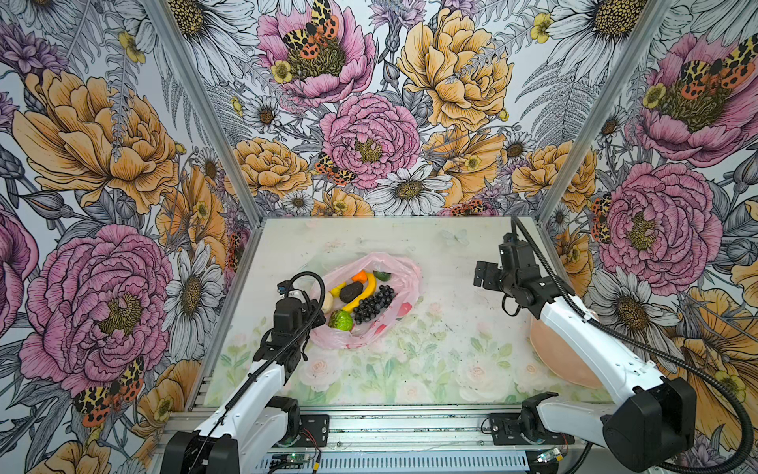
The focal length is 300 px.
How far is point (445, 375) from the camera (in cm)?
84.5
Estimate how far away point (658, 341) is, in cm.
75.0
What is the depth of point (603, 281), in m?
0.933
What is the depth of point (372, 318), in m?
0.927
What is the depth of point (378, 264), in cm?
100.3
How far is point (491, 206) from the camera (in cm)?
125.0
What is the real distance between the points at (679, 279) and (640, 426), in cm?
48.1
